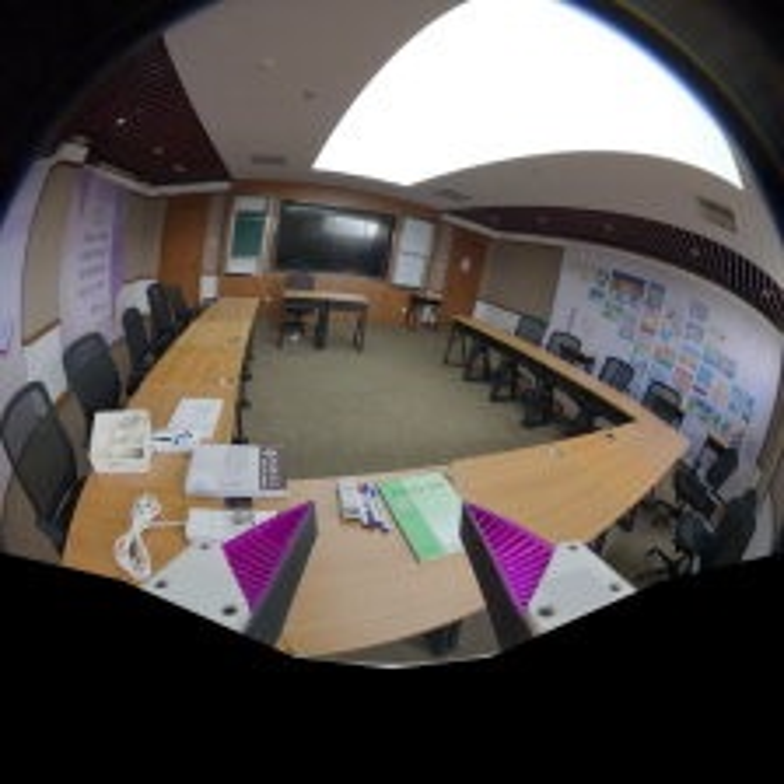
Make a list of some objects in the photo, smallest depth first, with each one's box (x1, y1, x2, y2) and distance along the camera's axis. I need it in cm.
1. thick white book: [186, 444, 287, 497], 69.5 cm
2. green book: [378, 472, 462, 564], 75.7 cm
3. black office chair: [147, 284, 186, 343], 202.0 cm
4. black office chair: [168, 284, 203, 326], 259.9 cm
5. black office chair: [574, 357, 634, 434], 288.9 cm
6. black office chair: [522, 332, 581, 427], 335.3 cm
7. black office chair: [490, 315, 550, 402], 408.8 cm
8. wooden door: [158, 192, 210, 308], 423.8 cm
9. large black television: [273, 200, 396, 280], 497.8 cm
10. black office chair: [276, 273, 318, 346], 528.1 cm
11. whiteboard: [392, 252, 427, 287], 607.5 cm
12. wooden door: [438, 228, 486, 326], 653.2 cm

